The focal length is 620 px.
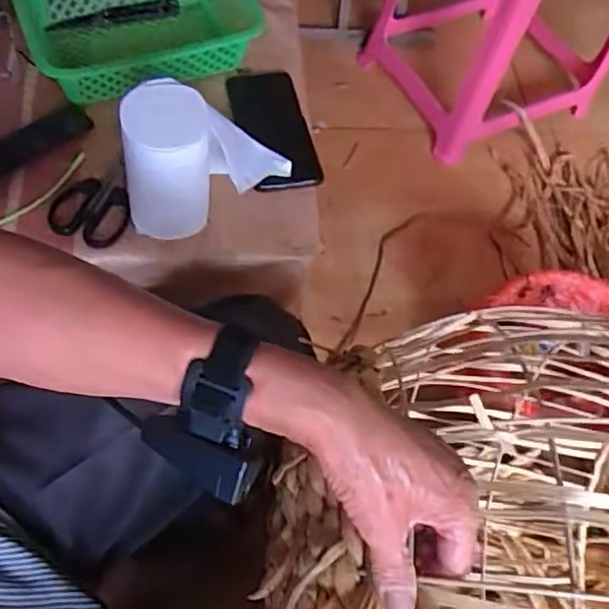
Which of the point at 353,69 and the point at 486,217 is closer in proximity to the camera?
the point at 486,217

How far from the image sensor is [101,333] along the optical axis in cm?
32.6

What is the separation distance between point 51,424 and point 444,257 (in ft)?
2.584

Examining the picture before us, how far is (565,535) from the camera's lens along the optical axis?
829mm

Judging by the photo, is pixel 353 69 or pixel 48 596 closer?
pixel 48 596

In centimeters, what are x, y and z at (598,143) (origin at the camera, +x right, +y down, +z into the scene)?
(58.7, -32.1, 132.9)

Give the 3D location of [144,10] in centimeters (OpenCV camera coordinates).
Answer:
(-19.1, -35.1, 74.2)

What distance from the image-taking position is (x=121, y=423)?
47.8 cm

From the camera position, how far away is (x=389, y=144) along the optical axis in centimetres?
125.6

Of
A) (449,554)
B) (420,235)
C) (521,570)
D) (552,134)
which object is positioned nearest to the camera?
(449,554)

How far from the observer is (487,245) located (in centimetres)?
116.6

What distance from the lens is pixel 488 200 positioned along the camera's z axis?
1225 millimetres

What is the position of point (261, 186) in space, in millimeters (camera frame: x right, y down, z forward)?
(-45, -121, 643)

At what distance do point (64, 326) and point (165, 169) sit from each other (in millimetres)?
228

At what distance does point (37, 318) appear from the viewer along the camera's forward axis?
317mm

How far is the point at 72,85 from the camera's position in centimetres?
63.3

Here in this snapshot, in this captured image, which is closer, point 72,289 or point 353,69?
point 72,289

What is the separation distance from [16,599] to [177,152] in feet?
1.158

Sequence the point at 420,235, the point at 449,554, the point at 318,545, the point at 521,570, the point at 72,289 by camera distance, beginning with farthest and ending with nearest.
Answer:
the point at 420,235 > the point at 521,570 > the point at 318,545 > the point at 449,554 > the point at 72,289

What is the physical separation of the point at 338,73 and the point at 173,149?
961mm

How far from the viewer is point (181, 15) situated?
2.542ft

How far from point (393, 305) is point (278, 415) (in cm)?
78.9

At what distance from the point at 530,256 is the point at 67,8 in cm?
87.3
